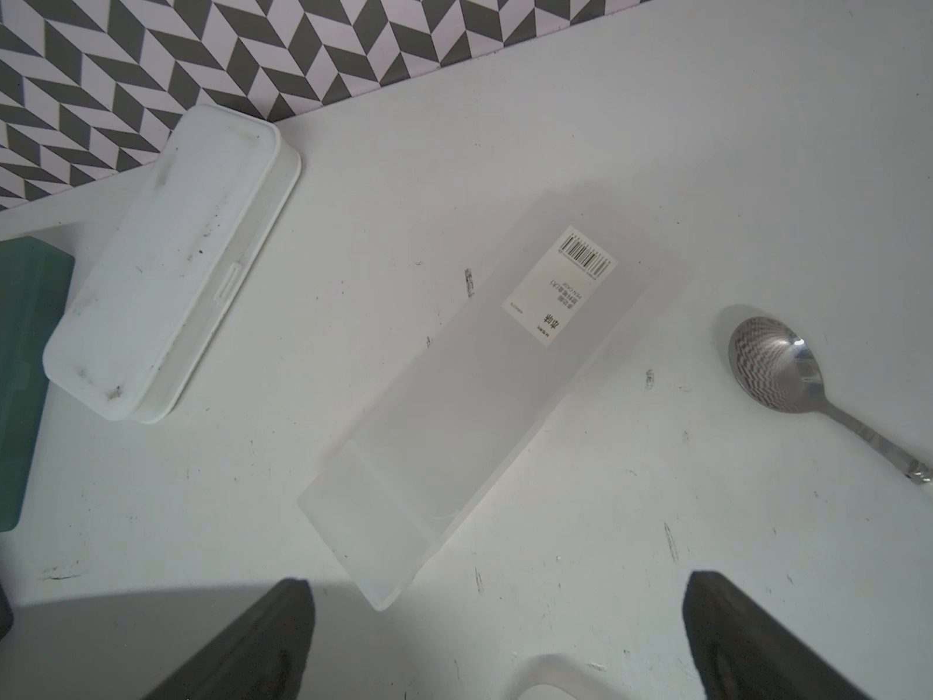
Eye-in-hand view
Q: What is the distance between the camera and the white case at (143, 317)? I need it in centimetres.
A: 24.7 cm
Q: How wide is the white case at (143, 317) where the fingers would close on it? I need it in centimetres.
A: 9.2 cm
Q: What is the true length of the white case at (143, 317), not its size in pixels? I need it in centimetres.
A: 20.5 cm
